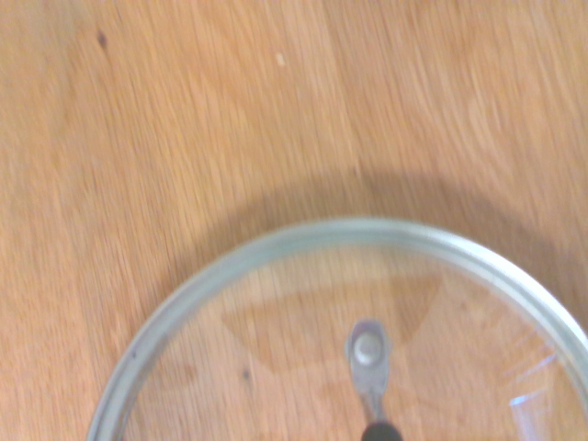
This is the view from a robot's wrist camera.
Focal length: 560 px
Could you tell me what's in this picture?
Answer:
A slightly blurry close view shows part of a round, clear lid with a silvery rim on a wooden surface, with a small metal piece and a dark rounded part near the bottom edge.
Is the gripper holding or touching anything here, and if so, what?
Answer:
No gripper fingers are clearly visible, so I can't tell whether it is holding or touching anything.
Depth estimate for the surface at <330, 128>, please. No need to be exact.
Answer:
19 cm
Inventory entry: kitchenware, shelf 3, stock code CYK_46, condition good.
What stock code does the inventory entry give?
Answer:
CYK_46
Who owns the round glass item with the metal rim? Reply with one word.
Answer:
Unknown
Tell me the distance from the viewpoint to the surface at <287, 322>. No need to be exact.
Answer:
19 cm
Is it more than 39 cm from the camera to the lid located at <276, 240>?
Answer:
no
